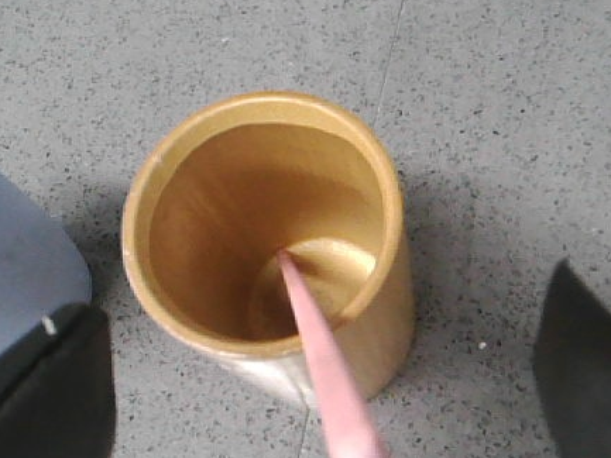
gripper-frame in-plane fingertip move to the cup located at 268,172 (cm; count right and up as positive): (-1.7, -2.3)
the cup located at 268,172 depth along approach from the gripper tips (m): 0.135
